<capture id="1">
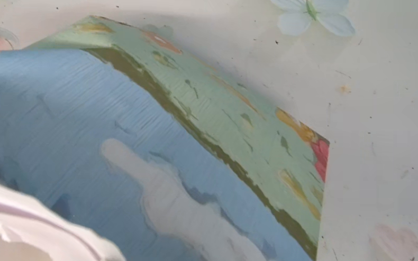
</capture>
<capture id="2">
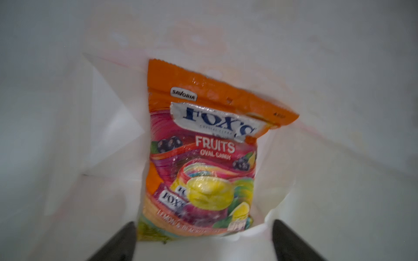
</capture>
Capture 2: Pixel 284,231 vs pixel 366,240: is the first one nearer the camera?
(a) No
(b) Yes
b
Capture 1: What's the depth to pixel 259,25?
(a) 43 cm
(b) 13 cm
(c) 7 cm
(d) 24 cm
a
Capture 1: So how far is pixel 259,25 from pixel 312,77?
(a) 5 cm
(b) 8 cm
b
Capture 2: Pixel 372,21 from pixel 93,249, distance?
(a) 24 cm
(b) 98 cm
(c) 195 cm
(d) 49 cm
d
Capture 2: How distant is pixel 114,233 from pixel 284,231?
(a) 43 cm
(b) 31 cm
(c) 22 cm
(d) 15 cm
d
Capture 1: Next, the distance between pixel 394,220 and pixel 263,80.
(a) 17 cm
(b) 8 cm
a
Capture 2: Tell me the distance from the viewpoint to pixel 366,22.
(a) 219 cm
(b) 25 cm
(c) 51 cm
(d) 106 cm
b
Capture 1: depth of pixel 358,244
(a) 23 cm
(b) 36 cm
b
